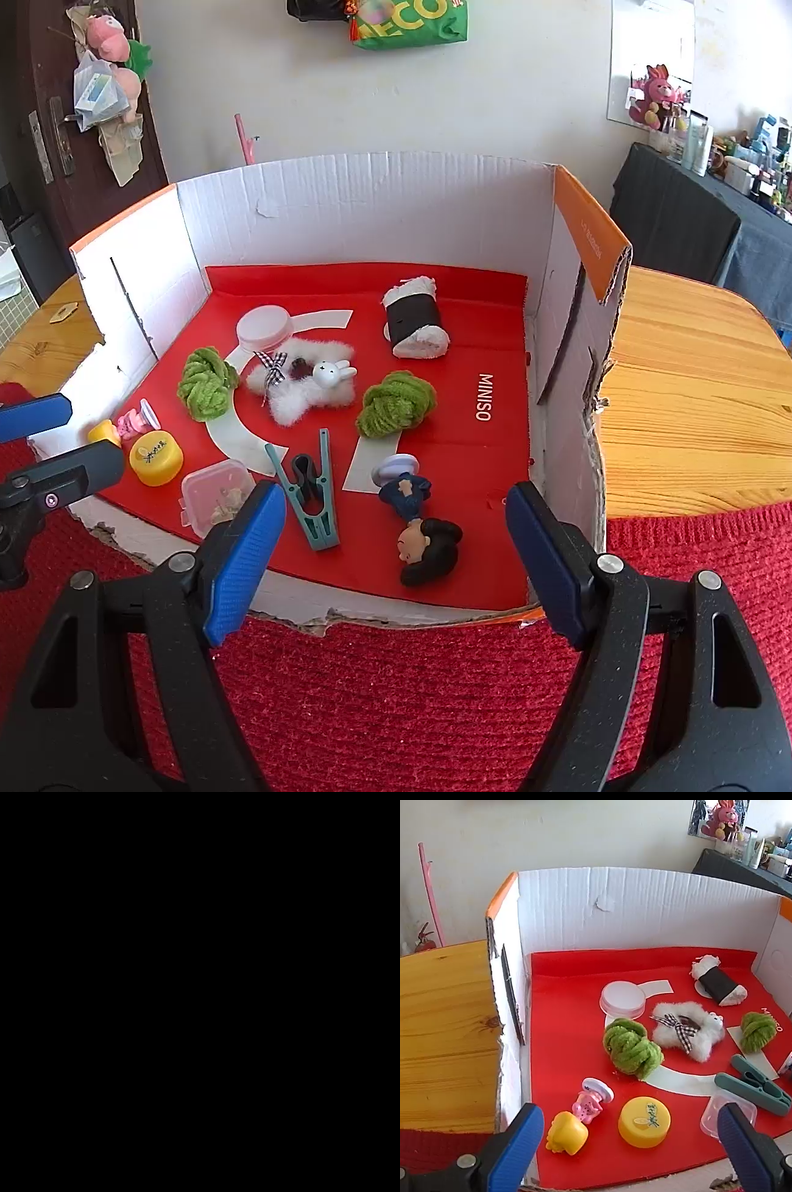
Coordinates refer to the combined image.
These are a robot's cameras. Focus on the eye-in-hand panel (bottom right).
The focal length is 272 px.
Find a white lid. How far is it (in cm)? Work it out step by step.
Location: (623, 1000)
Edge pixels: (600, 997), (644, 1002)
Size in the image = sqrt((644 - 600)**2 + (1002 - 997)**2) = 44 px
Actual size ~ 3.7 cm
Distance = focal length * actual size / size in the image = 272 * 3.7 / 44 = 22.9 cm
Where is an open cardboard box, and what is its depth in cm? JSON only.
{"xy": [652, 901], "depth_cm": 22.8}
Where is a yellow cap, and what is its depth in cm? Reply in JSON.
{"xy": [645, 1122], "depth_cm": 14.6}
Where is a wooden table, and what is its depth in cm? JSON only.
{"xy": [400, 1029], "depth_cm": 19.3}
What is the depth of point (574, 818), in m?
0.852
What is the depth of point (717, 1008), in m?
0.253
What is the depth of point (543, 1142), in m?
0.143
